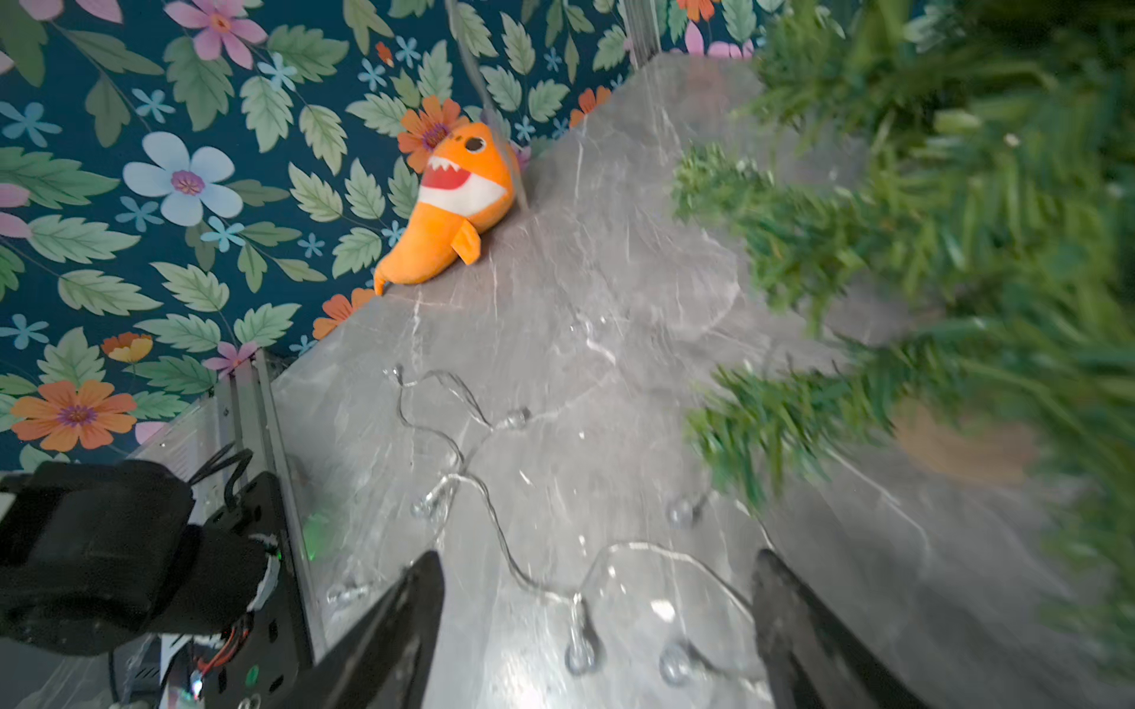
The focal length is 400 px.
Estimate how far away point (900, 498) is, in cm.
22.0
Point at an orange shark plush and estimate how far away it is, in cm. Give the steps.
Pixel: (467, 193)
Endpoints: (421, 282), (492, 137)
Apparent size = sqrt((492 - 421)**2 + (282 - 137)**2) = 161 px
Real size ~ 17.6 cm
Distance = focal length * real size / apparent size = 400 * 17.6 / 161 = 43.7 cm
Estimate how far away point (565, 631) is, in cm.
23.8
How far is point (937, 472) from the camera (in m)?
0.220
